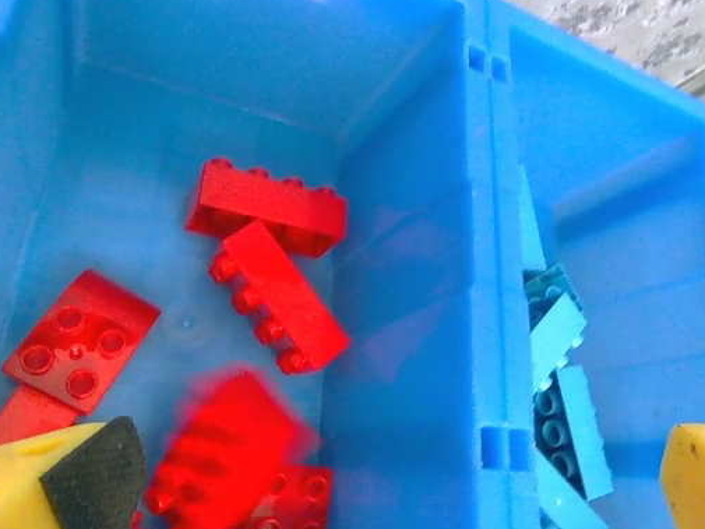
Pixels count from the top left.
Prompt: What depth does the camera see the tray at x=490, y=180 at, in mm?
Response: Around 182 mm

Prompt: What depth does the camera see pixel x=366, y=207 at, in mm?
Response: Around 249 mm

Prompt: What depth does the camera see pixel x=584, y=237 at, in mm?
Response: Around 322 mm

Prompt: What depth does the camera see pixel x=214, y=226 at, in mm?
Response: Around 238 mm

